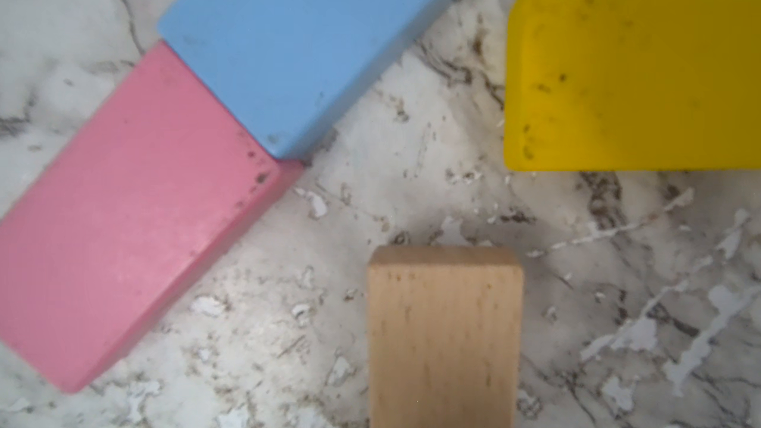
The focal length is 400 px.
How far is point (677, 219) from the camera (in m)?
0.093
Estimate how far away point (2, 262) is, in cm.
7.2
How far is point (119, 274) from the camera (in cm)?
7.3
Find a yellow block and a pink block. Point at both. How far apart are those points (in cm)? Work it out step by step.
Yellow block: pixel (651, 78), depth ≈ 7.3 cm
Pink block: pixel (162, 180), depth ≈ 7.1 cm
Offset across the image ≈ 8.9 cm
Depth offset = 7.3 - 7.1 = 0.2 cm
Distance = sqrt(offset across the image^2 + depth offset^2) = sqrt(8.9^2 + 0.2^2) = 8.9 cm
